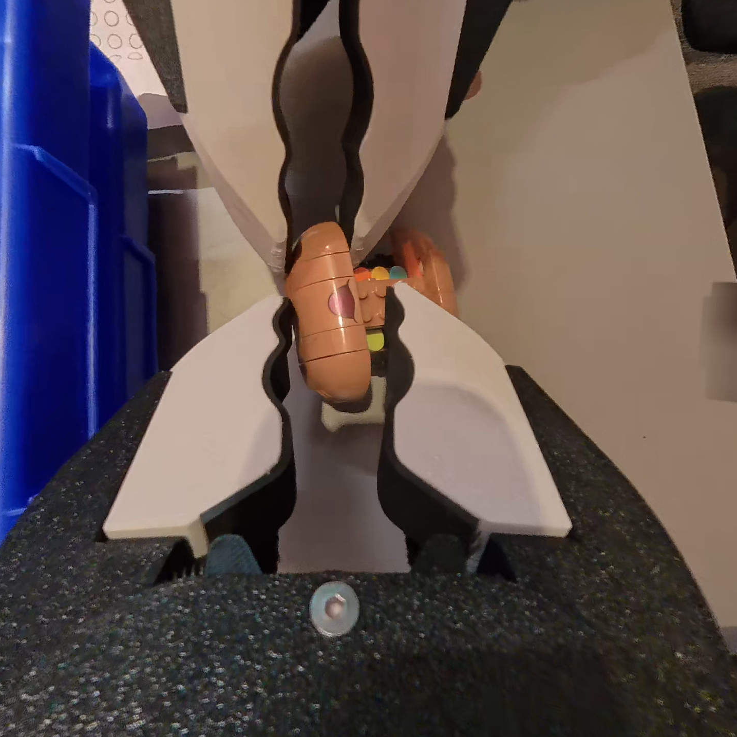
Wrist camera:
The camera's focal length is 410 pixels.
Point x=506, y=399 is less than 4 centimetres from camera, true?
Nope.
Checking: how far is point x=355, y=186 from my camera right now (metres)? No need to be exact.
It's about 0.12 metres away.
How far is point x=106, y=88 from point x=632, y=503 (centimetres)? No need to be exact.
Looks like 19 centimetres.
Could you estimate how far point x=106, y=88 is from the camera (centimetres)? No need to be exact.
It's about 13 centimetres away.
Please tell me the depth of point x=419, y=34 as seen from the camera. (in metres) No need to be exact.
Point x=419, y=34 sits about 0.09 metres away.
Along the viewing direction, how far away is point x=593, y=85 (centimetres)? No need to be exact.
I'd estimate 21 centimetres.
